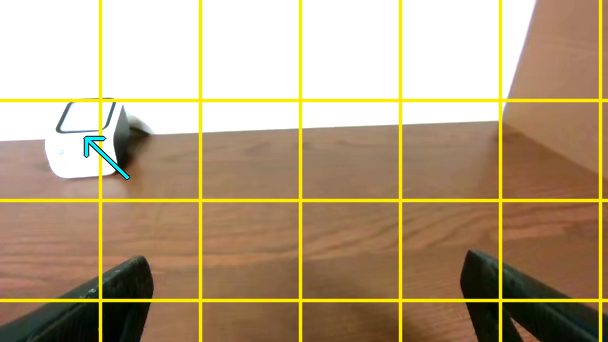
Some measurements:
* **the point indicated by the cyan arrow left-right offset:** 29 cm left
